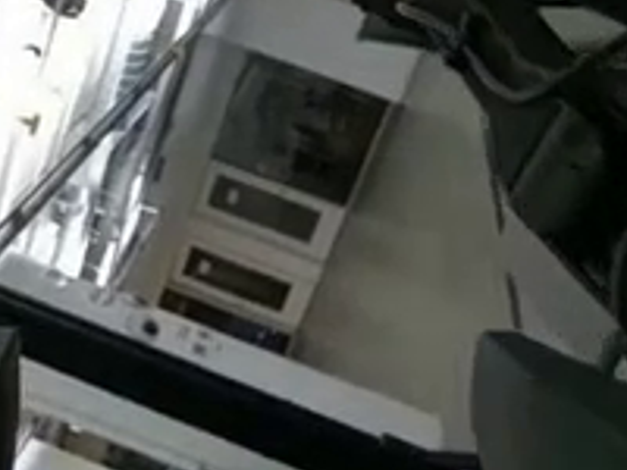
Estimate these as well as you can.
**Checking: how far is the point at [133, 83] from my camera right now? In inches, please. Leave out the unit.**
219.2

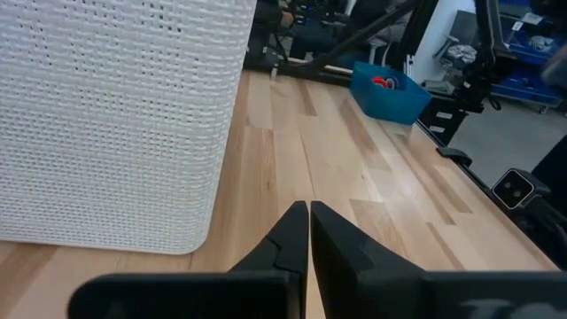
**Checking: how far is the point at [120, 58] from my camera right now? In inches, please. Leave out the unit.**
5.6

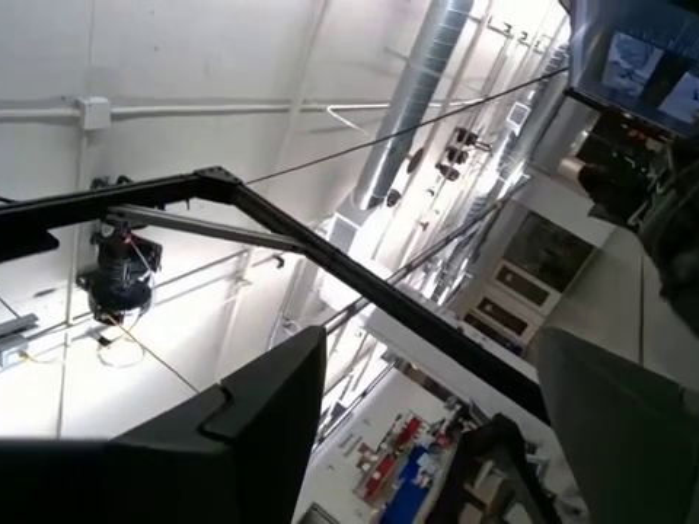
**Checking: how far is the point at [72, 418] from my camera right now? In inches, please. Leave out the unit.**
129.7

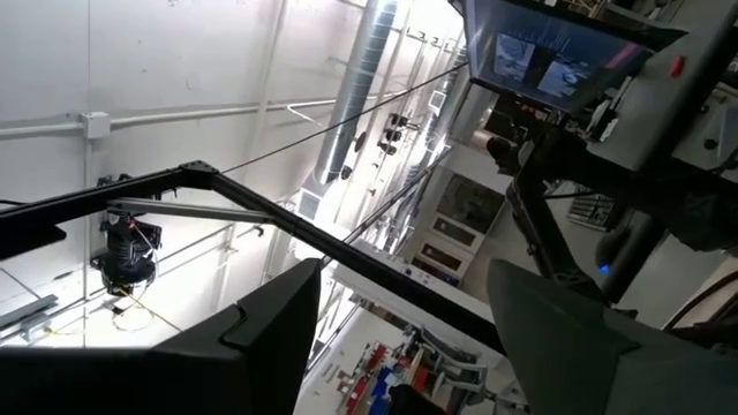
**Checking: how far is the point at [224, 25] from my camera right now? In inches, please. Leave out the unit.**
100.1

